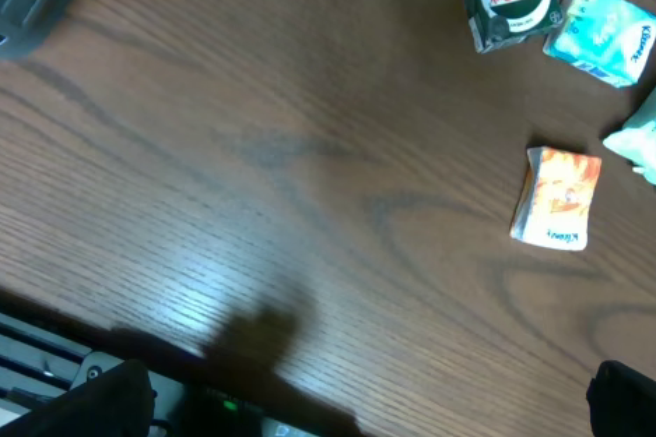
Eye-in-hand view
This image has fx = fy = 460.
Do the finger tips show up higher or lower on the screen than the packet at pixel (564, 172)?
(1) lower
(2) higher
(1)

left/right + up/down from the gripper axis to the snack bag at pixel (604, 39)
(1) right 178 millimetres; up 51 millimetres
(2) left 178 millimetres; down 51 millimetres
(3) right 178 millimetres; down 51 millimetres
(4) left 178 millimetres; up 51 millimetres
(1)

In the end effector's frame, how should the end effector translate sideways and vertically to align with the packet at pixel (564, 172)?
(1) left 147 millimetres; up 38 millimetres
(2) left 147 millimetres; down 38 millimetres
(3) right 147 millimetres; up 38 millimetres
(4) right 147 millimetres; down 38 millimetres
(4)

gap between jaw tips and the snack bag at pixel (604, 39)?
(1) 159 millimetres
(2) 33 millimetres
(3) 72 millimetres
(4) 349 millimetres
(4)

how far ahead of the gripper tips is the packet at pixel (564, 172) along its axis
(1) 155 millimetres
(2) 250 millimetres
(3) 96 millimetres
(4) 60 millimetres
(2)

